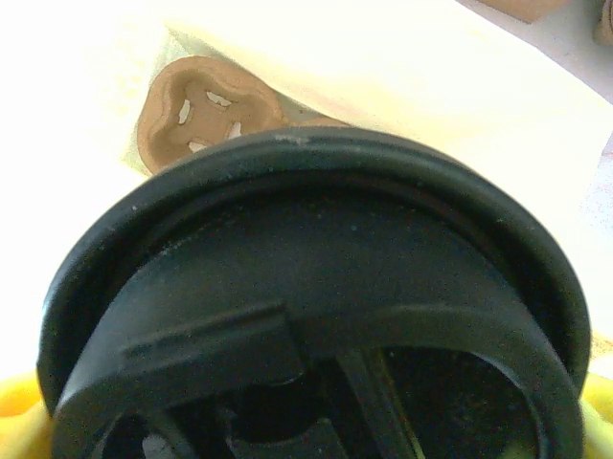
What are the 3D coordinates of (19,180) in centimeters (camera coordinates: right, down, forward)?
(-28.0, -4.9, 36.6)

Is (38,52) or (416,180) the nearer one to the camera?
(416,180)

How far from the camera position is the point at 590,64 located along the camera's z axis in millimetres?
347

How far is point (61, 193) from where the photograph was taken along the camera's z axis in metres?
0.368

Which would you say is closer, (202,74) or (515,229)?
(515,229)

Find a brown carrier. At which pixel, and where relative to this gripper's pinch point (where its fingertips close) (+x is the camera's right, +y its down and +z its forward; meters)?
(206, 110), offset (-0.088, -0.139, 0.237)

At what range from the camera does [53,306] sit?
0.225 ft

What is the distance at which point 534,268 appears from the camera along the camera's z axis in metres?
0.071

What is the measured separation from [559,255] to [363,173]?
0.039 meters

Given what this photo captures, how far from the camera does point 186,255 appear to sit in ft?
0.205

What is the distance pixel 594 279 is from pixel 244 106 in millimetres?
386

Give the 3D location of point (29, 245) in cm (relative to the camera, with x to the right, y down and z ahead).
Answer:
(-27.8, 1.6, 37.6)

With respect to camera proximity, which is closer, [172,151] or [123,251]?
[123,251]

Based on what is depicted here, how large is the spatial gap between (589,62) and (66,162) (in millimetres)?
505

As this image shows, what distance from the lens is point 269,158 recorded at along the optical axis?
6.1 cm

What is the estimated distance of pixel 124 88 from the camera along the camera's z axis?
352 millimetres

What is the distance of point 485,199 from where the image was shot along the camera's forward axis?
6.5cm

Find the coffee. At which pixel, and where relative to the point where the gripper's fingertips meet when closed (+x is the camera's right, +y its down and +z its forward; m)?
[316,287], offset (0.000, -0.026, -0.043)

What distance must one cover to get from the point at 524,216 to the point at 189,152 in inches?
12.22
